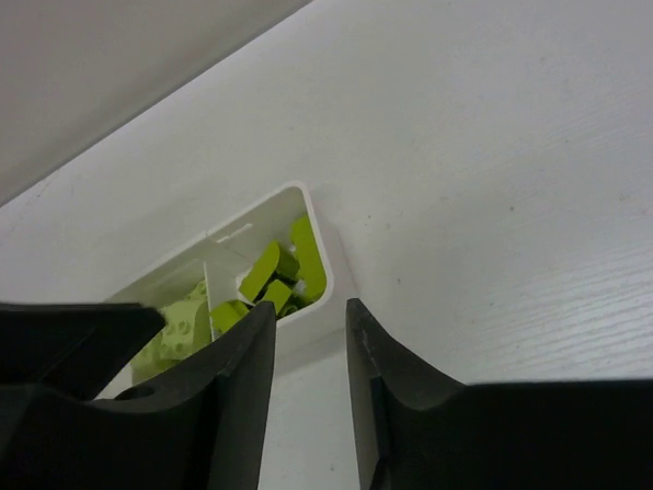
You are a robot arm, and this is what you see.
Compared with the tray seen at (x=321, y=241), is the spot at (x=384, y=198) farther from the camera? True or false?
true

Range to the spot at (x=123, y=362) (cm)?
about 22.1 centimetres

Need the farther of the spot at (x=386, y=127) and the spot at (x=202, y=14) from the camera.
the spot at (x=202, y=14)

closer one? the spot at (x=343, y=261) / the spot at (x=171, y=192)
the spot at (x=343, y=261)

Tell me the distance between the camera and the spot at (x=352, y=487). Give it in cm.
about 26.3 centimetres

